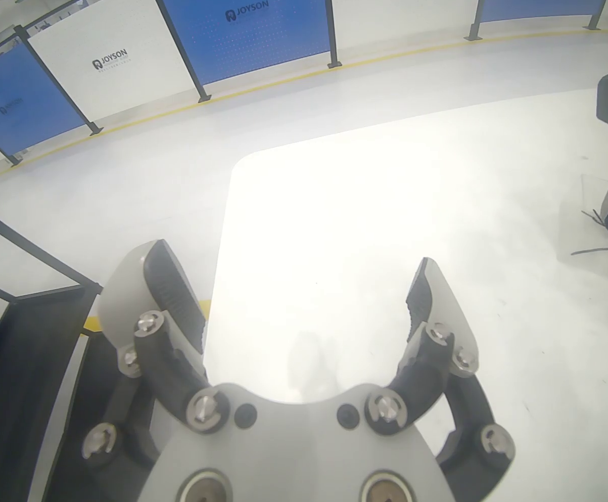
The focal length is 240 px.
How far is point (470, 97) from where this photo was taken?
5.660ft

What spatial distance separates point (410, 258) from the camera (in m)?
0.276

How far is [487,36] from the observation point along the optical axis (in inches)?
91.18

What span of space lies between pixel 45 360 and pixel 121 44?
9.908 feet

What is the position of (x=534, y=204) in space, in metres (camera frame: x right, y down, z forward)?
(0.282, -0.056, 0.282)

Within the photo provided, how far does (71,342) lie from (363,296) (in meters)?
0.822

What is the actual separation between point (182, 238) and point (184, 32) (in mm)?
2202

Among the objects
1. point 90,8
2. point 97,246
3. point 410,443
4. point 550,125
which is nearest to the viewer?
point 410,443

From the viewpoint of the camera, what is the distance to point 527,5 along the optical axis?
81.30 inches

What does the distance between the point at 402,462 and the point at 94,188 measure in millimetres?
2844

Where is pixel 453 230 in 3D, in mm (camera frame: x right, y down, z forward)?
(177, -24, 285)

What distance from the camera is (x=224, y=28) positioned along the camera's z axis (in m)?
2.199

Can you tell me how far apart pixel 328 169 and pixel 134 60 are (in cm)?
319.3

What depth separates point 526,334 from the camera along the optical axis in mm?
207

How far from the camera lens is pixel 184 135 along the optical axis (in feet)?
7.464

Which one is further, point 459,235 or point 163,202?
point 163,202

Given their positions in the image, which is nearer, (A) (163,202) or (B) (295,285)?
(B) (295,285)

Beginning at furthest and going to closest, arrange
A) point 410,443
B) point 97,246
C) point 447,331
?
point 97,246 > point 447,331 > point 410,443

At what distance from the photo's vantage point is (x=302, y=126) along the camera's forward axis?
193.1cm

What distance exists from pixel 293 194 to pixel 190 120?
271.5cm

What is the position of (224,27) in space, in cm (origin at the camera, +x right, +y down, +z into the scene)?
(-77.2, -216.1, 218.6)

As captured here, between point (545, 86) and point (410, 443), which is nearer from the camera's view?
point (410, 443)

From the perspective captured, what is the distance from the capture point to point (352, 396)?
0.205 feet
